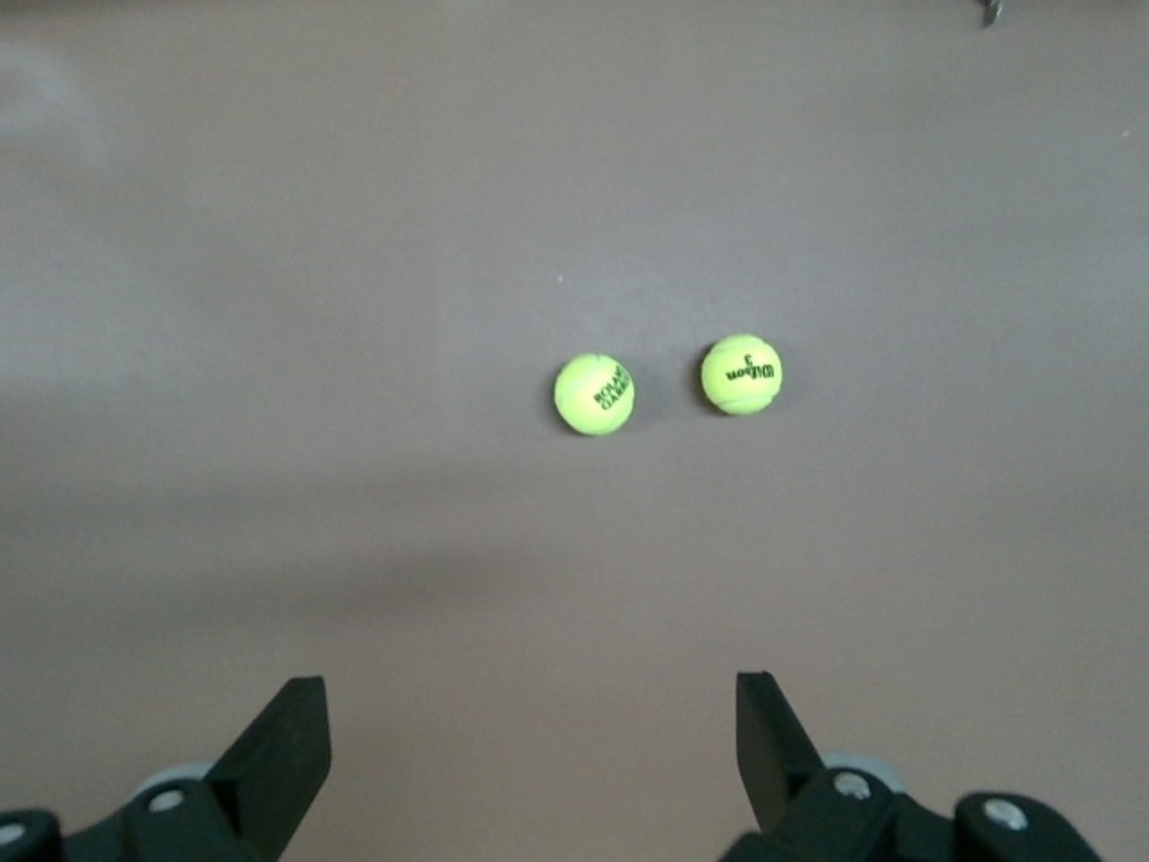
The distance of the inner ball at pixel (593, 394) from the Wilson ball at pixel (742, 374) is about 12.4 cm.
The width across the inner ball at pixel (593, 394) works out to 6.7 cm.
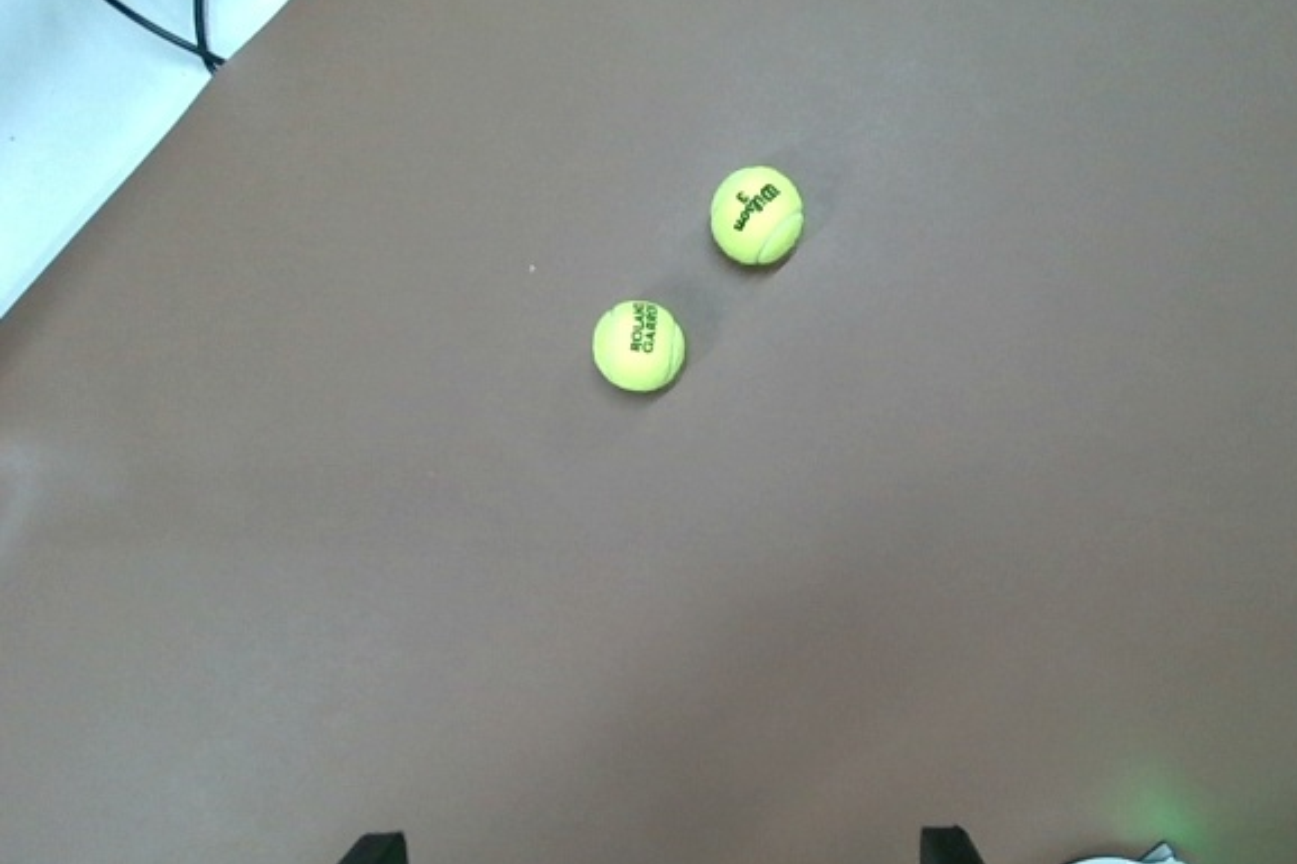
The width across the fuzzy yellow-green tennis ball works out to 6.8 cm.
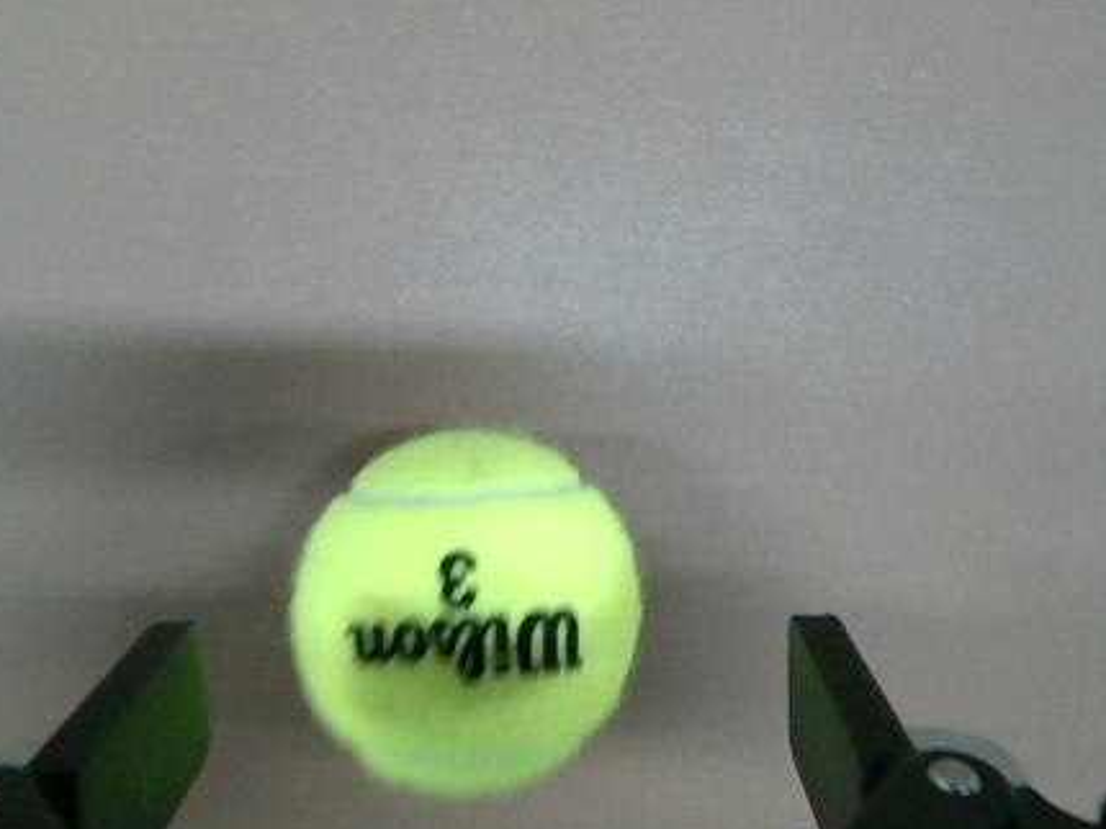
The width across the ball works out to 6.5 cm.
